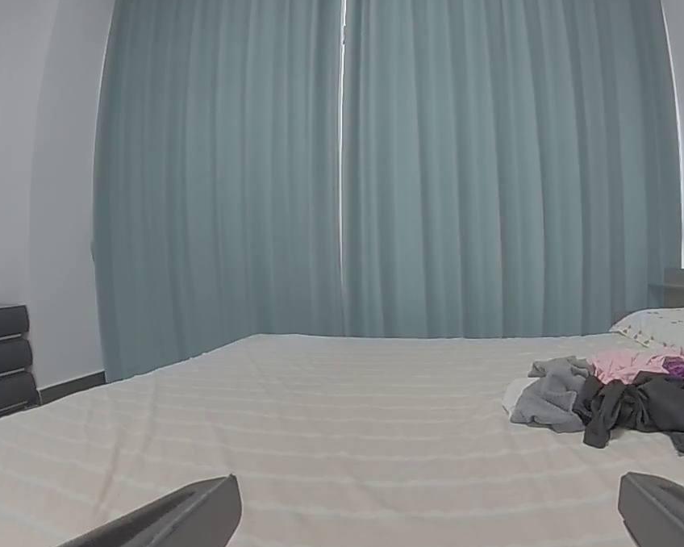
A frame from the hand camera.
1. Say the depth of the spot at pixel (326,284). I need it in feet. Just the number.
6.9
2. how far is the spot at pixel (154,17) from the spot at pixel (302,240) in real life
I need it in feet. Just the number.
5.9
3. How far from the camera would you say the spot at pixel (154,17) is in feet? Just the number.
7.8
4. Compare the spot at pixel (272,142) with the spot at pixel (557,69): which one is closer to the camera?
spot at pixel (557,69)
